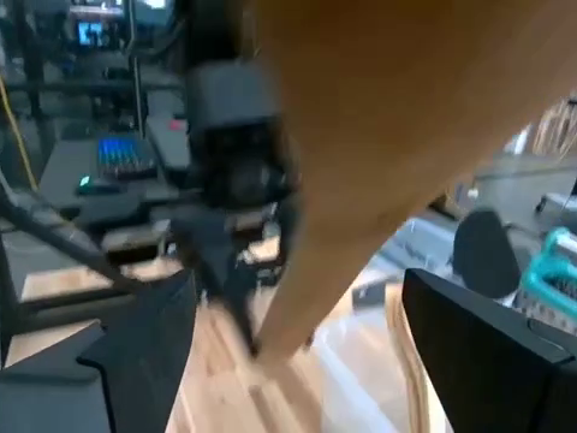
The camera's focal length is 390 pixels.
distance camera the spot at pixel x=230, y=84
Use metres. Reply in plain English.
In camera coordinates, the spot at pixel x=230, y=84 has a depth of 0.197 metres.

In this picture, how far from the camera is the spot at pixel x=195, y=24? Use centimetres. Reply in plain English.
The spot at pixel x=195, y=24 sits 22.5 centimetres from the camera.

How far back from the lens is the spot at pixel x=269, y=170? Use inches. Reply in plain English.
The range from the camera to the spot at pixel x=269, y=170 is 9.3 inches.

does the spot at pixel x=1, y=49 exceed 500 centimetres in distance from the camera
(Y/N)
N.

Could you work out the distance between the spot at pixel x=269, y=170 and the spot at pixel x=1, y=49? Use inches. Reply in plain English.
The 3D distance between the spot at pixel x=269, y=170 and the spot at pixel x=1, y=49 comes to 150.7 inches.

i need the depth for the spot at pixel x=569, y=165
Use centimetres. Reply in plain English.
The spot at pixel x=569, y=165 is at a depth of 486.0 centimetres.

